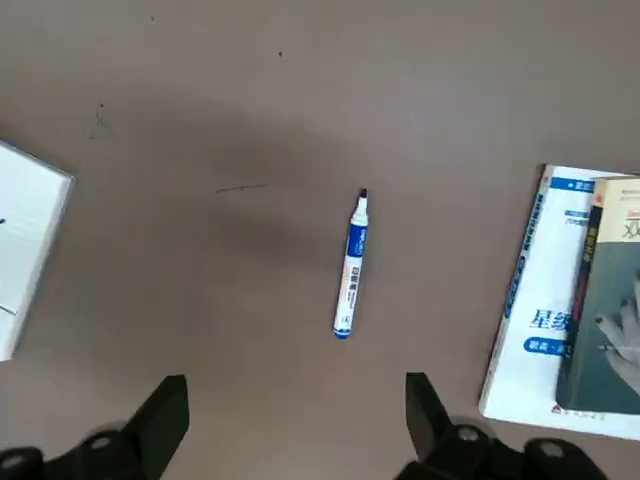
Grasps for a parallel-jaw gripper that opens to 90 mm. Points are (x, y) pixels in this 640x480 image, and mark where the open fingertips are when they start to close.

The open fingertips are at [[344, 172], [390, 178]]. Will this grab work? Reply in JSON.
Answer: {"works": false, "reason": "misses"}

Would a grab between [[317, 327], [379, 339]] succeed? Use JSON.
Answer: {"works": false, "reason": "off_balance"}

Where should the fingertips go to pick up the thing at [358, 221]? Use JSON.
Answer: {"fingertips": [[330, 262], [374, 269]]}

